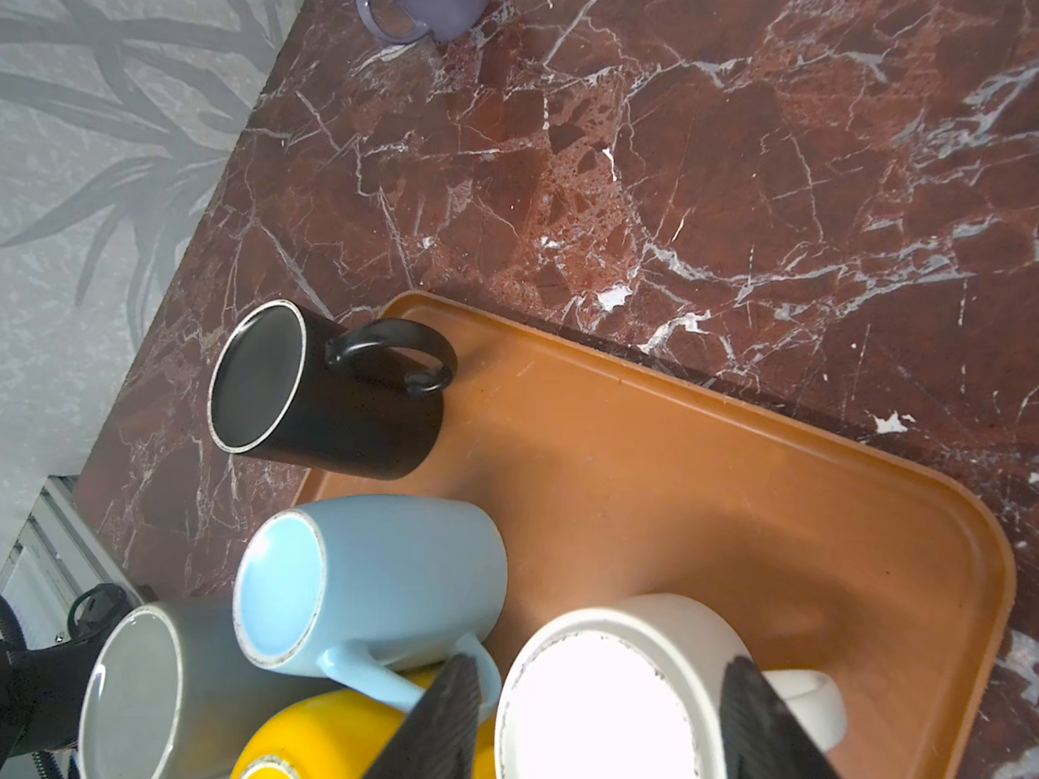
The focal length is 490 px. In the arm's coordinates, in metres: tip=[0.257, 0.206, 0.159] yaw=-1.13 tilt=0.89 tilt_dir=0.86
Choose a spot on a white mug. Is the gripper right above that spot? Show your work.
White mug: at (670, 628)
Going straight down, the gripper lands at: (702, 629)
Offset right in the image ≈ -0.008 m
Offset up in the image ≈ 0.002 m
Image right, in the arm's axes = (cos(yaw), sin(yaw)) = (cos(-1.13), sin(-1.13)) = (0.427, -0.904)
Image up, in the arm's axes = (-sin(yaw), cos(yaw)) = (0.904, 0.427)
Move = offset right × image right + offset up × image up = -0.008 × (0.427, -0.904) + 0.002 × (0.904, 0.427) = (-0.002, 0.008) m
New position = tip + move = (0.257, 0.206) + (-0.002, 0.008) = (0.255, 0.214) m
Distance to move = √((-0.002)² + 0.008²) = 0.008 m
Lined up (within 0.02 m)? 0.008 < 0.02, so yes
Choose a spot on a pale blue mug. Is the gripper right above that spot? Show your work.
Pale blue mug: at (371, 586)
Going straight down, the gripper lands at: (702, 629)
Offset right in the image ≈ -0.130 m
Offset up in the image ≈ 0.014 m
Image right, in the arm's axes = (cos(yaw), sin(yaw)) = (cos(-1.13), sin(-1.13)) = (0.427, -0.904)
Image up, in the arm's axes = (-sin(yaw), cos(yaw)) = (0.904, 0.427)
Move = offset right × image right + offset up × image up = -0.130 × (0.427, -0.904) + 0.014 × (0.904, 0.427) = (-0.043, 0.123) m
New position = tip + move = (0.257, 0.206) + (-0.043, 0.123) = (0.214, 0.329) m
Distance to move = √((-0.043)² + 0.123²) = 0.130 m
Lined up (within 0.02 m)? 0.130 ≥ 0.02, so no
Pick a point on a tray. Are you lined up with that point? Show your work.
Tray: at (641, 487)
Going straight down, the gripper lands at: (702, 629)
Offset right in the image ≈ -0.040 m
Offset up in the image ≈ 0.058 m
Image right, in the arm's axes = (cos(yaw), sin(yaw)) = (cos(-1.13), sin(-1.13)) = (0.427, -0.904)
Image up, in the arm's axes = (-sin(yaw), cos(yaw)) = (0.904, 0.427)
Move = offset right × image right + offset up × image up = -0.040 × (0.427, -0.904) + 0.058 × (0.904, 0.427) = (0.035, 0.061) m
New position = tip + move = (0.257, 0.206) + (0.035, 0.061) = (0.292, 0.267) m
Distance to move = √(0.035² + 0.061²) = 0.070 m
Lined up (within 0.02 m)? 0.070 ≥ 0.02, so no
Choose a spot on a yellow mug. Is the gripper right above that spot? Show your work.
Yellow mug: at (313, 749)
Going straight down, the gripper lands at: (702, 629)
Offset right in the image ≈ -0.140 m
Offset up in the image ≈ -0.040 m
Image right, in the arm's axes = (cos(yaw), sin(yaw)) = (cos(-1.13), sin(-1.13)) = (0.427, -0.904)
Image up, in the arm's axes = (-sin(yaw), cos(yaw)) = (0.904, 0.427)
Move = offset right × image right + offset up × image up = -0.140 × (0.427, -0.904) + (-0.040) × (0.904, 0.427) = (-0.096, 0.109) m
New position = tip + move = (0.257, 0.206) + (-0.096, 0.109) = (0.161, 0.315) m
Distance to move = √((-0.096)² + 0.109²) = 0.145 m
Lined up (within 0.02 m)? 0.145 ≥ 0.02, so no
